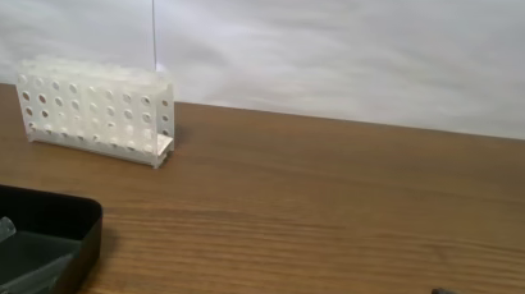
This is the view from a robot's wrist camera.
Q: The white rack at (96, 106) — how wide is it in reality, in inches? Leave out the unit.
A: 3.9
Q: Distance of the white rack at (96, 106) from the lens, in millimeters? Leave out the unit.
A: 465
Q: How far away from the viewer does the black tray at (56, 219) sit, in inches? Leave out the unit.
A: 14.2
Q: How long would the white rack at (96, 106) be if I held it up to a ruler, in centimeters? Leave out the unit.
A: 18.2
